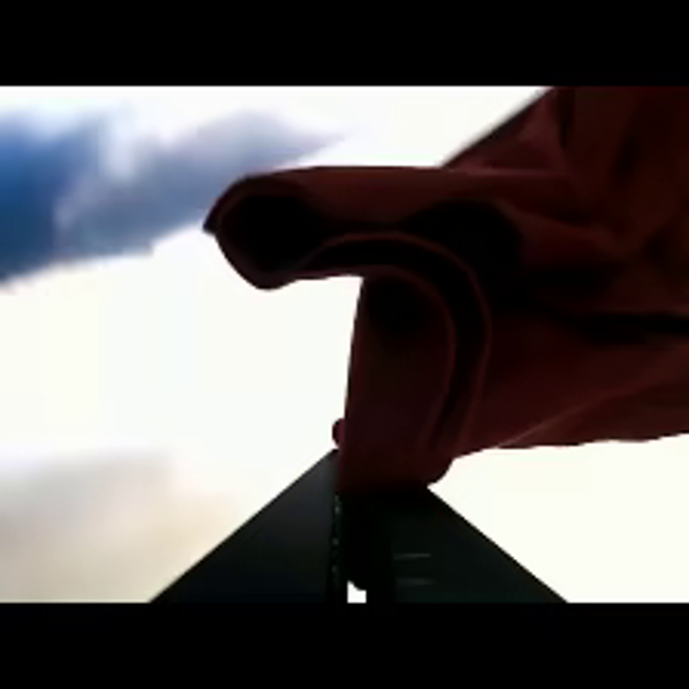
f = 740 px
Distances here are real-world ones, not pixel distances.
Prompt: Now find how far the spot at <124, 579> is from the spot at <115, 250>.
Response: About 18.2 centimetres.

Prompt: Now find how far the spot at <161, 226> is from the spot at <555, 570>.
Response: About 29.5 centimetres.

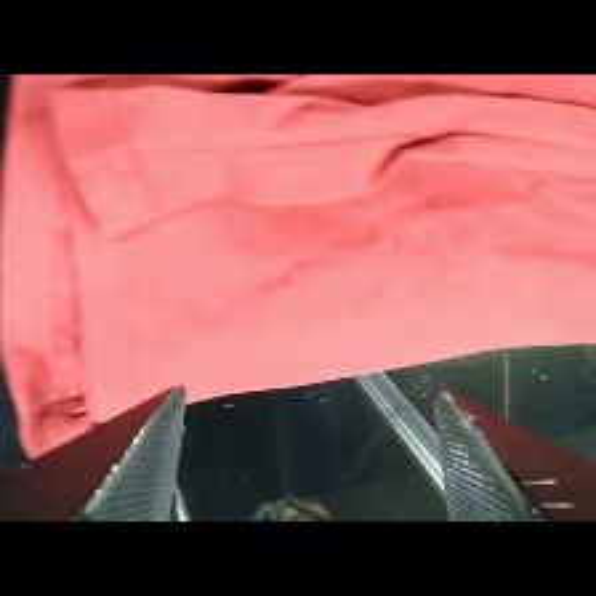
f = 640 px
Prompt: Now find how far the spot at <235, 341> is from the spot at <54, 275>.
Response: About 8.4 centimetres.

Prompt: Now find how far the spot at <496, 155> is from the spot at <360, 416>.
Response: About 14.4 centimetres.

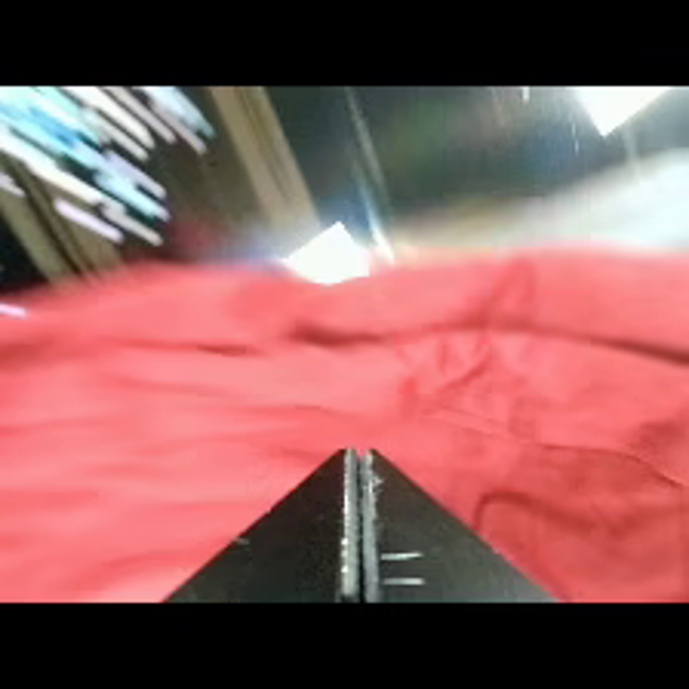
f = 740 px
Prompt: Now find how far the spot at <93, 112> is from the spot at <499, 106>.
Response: About 18.6 centimetres.

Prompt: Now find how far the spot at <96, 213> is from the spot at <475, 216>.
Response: About 17.4 centimetres.

